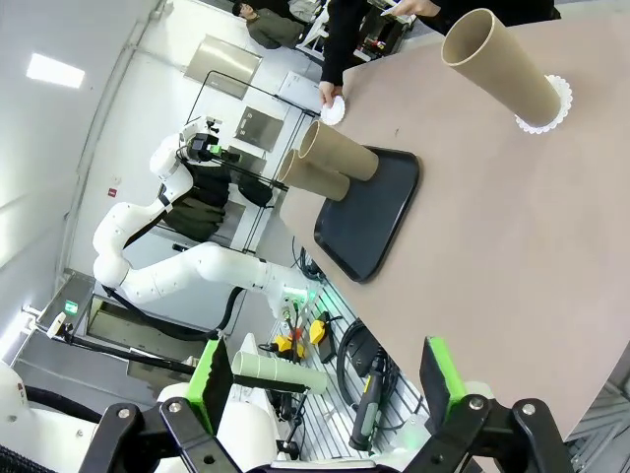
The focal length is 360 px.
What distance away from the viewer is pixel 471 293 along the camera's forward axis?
429 millimetres

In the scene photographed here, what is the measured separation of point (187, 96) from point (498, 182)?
4.307 metres

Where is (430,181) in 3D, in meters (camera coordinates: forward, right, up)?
(0.573, 0.193, 0.111)

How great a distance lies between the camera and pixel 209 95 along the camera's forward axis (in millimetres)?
3982

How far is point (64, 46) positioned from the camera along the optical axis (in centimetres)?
221.8

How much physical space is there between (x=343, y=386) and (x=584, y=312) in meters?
0.663

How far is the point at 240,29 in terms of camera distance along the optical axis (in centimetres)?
379.6

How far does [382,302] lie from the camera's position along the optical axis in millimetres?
593

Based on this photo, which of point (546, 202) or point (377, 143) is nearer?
point (546, 202)

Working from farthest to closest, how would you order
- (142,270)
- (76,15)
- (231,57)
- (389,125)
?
(231,57) → (76,15) → (142,270) → (389,125)

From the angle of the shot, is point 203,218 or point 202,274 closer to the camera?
point 202,274

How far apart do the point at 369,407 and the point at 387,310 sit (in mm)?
248

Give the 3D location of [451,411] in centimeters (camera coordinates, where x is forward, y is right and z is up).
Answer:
(9.6, 4.2, -5.0)

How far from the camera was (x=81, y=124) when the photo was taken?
10.461 feet

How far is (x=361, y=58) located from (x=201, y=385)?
350.8 centimetres

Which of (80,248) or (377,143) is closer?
(377,143)

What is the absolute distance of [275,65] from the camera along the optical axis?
13.359 ft

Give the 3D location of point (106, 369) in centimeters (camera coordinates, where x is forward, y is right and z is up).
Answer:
(323.2, -225.9, -130.4)

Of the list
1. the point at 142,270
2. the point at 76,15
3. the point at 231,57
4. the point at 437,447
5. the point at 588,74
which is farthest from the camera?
the point at 231,57

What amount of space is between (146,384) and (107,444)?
4.027m

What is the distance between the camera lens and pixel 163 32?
11.608ft

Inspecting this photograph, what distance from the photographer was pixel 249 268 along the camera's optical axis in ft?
3.640

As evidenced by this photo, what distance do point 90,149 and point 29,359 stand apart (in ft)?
8.260
